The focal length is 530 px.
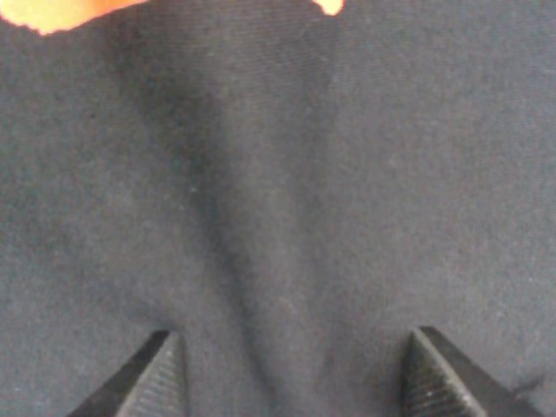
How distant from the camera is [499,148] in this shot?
0.12 metres

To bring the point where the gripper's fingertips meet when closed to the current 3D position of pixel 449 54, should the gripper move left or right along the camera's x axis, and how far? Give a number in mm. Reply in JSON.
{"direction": "right", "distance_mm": 35}

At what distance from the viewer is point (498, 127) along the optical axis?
12.4cm

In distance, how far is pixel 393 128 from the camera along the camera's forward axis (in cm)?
12.4

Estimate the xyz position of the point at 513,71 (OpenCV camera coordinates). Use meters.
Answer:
(0.052, -0.031, 0.118)

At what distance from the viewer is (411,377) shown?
0.366 feet

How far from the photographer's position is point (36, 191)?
0.12m

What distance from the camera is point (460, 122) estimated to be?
0.12m

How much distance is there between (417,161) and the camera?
12.7cm

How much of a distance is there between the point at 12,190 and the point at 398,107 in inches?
3.45

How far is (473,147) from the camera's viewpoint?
0.13 metres

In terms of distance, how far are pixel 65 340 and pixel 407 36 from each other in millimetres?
105

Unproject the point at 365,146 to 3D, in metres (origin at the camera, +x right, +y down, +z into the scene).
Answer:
(0.020, -0.015, 0.124)

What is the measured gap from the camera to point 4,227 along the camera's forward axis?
11.7 cm

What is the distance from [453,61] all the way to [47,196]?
3.75 inches

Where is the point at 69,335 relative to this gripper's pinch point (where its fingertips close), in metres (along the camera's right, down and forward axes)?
(-0.052, 0.000, 0.007)

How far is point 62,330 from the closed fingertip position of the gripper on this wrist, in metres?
0.05

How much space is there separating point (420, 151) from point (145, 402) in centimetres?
8.1

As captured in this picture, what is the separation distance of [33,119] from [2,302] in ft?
0.13

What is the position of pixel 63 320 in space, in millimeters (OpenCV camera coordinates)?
(-51, 26, 125)

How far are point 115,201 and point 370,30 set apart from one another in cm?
6.8
